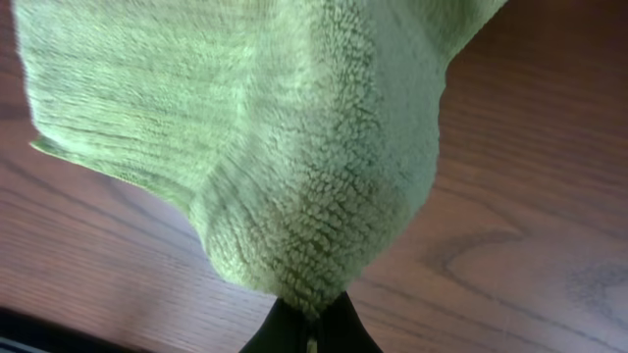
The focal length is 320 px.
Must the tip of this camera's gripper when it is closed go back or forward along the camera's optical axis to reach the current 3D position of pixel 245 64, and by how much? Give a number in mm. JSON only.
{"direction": "forward", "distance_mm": 77}

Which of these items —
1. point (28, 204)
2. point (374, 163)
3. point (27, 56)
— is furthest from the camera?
point (28, 204)

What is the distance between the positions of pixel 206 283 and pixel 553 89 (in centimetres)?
25.2

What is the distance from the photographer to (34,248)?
9.79 inches

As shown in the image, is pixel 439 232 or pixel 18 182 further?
pixel 18 182

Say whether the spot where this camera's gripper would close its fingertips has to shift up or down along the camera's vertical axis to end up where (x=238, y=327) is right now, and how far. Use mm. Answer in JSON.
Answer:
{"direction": "down", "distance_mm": 84}

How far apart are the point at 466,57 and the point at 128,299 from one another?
29.4 cm

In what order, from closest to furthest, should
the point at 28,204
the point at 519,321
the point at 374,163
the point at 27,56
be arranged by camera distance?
the point at 374,163 < the point at 27,56 < the point at 519,321 < the point at 28,204

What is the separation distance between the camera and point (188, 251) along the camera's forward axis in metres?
0.230

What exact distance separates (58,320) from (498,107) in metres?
0.372

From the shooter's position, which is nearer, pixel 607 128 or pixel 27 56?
pixel 607 128

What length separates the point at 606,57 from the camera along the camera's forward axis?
15.8 centimetres

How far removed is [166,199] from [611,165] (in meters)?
0.267

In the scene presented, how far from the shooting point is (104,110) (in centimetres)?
19.4

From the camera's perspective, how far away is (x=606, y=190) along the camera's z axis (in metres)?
0.179

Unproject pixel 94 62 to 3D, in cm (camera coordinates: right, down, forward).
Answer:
(-12.7, -6.6, 18.5)

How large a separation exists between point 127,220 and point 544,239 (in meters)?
0.278

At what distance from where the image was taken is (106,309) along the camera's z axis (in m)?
0.260

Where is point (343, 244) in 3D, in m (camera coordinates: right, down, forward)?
(0.008, 0.017, 0.078)

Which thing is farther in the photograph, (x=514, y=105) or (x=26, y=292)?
(x=26, y=292)

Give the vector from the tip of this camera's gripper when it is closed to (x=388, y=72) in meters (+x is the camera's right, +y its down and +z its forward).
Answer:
(0.024, -0.066, 0.002)

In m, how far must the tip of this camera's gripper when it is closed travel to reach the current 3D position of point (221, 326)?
0.190

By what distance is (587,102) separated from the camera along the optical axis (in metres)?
0.166

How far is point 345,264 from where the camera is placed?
0.259ft

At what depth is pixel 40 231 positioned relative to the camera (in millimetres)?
242

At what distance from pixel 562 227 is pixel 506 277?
4.5cm

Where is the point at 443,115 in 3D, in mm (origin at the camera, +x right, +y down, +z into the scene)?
(74, -34, 177)
